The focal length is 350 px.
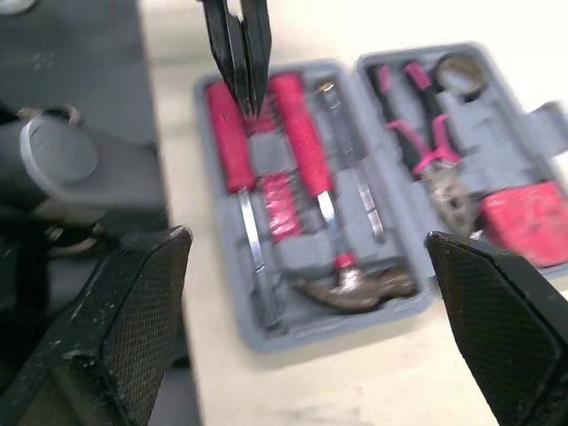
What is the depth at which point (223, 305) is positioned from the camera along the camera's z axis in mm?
214

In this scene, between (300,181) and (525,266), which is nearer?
(525,266)

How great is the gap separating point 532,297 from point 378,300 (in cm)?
15.4

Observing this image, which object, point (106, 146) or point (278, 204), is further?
point (106, 146)

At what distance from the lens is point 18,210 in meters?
0.297

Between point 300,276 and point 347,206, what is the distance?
57mm

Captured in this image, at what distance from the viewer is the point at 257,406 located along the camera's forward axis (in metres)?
0.196

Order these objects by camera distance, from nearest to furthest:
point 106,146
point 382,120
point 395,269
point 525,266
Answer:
point 525,266, point 395,269, point 382,120, point 106,146

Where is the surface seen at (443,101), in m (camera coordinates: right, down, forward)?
(0.127, -0.091, 0.274)

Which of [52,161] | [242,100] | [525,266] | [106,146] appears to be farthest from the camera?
[106,146]

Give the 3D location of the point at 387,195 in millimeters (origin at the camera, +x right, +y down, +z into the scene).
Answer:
(70, -14, 233)

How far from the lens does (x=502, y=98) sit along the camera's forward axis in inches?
10.94

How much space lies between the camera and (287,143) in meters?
0.250

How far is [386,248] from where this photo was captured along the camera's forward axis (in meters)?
0.226

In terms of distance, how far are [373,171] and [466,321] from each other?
0.558 feet

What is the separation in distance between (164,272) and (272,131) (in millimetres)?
189

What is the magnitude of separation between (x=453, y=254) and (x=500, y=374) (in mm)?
28

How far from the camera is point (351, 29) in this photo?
1.045ft

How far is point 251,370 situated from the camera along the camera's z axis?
0.202m

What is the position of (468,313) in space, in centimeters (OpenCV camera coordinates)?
(4.3, 2.3, 8.0)

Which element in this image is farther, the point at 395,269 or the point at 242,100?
the point at 395,269

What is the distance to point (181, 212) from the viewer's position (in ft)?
0.784

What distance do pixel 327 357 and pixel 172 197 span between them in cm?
14.7
